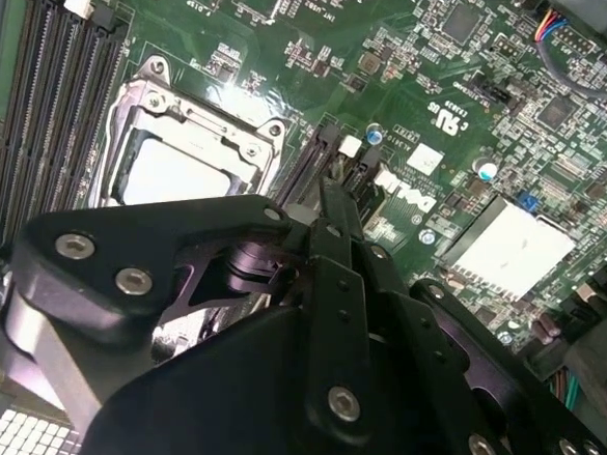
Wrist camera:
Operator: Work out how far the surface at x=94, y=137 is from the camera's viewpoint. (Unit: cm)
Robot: Roughly 18.7 cm
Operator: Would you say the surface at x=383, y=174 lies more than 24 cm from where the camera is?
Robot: No
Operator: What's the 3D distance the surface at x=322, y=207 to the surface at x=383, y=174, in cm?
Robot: Roughly 4.1 cm
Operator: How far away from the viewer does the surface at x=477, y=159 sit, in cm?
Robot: Roughly 18.8 cm
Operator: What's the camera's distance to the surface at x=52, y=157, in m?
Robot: Roughly 0.192 m
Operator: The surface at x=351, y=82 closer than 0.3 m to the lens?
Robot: Yes
